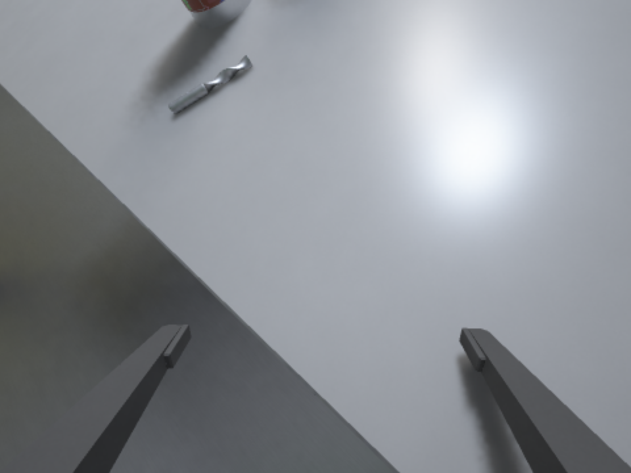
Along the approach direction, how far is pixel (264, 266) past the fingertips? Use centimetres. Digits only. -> 5
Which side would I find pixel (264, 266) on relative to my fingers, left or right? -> left
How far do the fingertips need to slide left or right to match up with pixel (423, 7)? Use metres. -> right: 0.06
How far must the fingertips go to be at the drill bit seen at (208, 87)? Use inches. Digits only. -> 9
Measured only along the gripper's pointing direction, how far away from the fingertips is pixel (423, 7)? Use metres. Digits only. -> 0.16
